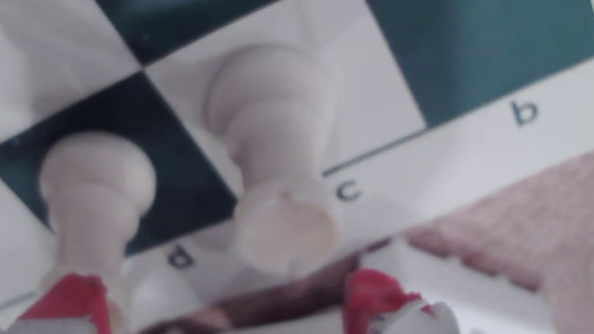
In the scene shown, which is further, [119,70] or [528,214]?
[528,214]

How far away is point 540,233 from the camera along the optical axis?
16.7cm

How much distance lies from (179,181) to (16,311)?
0.179 ft

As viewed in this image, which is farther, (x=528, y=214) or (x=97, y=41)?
(x=528, y=214)

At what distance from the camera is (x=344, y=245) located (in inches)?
6.26

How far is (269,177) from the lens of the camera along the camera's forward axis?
0.109 metres

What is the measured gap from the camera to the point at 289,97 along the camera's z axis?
122 mm

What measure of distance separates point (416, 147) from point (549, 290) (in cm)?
6.5

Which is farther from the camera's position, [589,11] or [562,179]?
[562,179]

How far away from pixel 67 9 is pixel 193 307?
0.076m

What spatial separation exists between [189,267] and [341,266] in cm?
3.1

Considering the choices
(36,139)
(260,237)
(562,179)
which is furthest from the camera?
(562,179)

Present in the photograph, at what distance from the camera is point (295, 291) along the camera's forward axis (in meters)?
0.167

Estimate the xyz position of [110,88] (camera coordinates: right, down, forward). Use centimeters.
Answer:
(-3.1, -1.3, 12.8)

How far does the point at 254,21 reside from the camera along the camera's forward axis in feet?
0.402

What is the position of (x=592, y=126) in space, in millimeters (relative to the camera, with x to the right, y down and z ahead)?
(58, -7, 145)

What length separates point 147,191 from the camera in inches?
5.39

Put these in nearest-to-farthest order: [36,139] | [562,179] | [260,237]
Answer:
1. [260,237]
2. [36,139]
3. [562,179]

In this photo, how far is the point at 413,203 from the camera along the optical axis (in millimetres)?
154

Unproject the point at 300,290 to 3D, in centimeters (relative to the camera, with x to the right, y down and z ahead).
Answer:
(0.1, 2.7, 16.7)

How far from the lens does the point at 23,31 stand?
118mm

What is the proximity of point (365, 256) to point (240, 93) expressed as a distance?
5.4cm
